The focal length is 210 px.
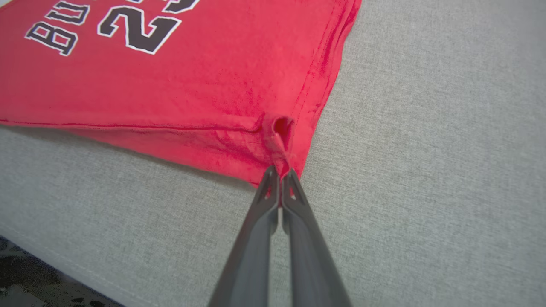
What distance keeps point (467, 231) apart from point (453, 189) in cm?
2.8

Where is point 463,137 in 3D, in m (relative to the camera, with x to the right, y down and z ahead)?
(0.143, -0.012, 0.151)

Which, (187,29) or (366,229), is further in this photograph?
(187,29)

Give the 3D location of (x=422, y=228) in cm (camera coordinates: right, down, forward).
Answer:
(9.8, 4.9, 13.3)

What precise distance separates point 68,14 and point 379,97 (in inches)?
12.16

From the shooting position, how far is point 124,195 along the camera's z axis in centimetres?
15.0

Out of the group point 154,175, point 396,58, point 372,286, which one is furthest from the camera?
point 396,58

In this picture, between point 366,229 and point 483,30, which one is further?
point 483,30

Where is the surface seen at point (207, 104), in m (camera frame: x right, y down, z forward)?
(-0.048, -0.037, 0.156)

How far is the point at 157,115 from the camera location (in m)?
0.153

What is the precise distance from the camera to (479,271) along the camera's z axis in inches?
4.90

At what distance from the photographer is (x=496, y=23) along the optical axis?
0.202m

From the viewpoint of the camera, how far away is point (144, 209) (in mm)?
147

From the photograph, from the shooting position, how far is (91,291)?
13.6 centimetres

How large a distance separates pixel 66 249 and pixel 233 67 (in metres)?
0.183

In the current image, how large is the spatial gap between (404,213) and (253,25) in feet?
0.622

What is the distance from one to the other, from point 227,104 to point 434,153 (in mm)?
154

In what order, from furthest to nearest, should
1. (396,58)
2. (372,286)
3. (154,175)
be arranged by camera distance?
(396,58) > (154,175) > (372,286)

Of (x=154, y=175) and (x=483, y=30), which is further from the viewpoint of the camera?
(x=483, y=30)

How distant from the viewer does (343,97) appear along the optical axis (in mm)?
162

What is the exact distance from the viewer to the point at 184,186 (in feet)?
0.487

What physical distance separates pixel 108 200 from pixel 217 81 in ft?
0.391

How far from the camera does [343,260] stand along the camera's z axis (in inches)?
5.15
